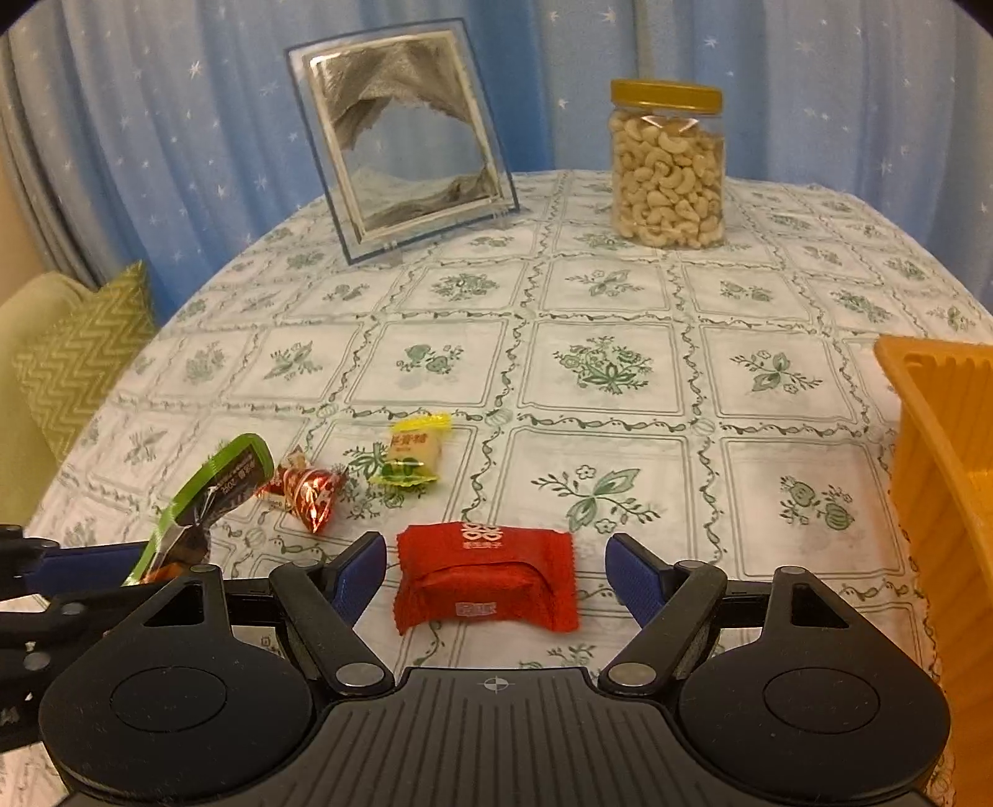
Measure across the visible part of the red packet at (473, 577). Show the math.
True span ≈ 5.8 cm
Edges: (402, 578), (574, 576)
Apparent span = √((574 − 402)² + (578 − 576)²) = 172 px
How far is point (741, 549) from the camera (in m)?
0.156
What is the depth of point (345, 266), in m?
0.387
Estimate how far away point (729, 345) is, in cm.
23.8
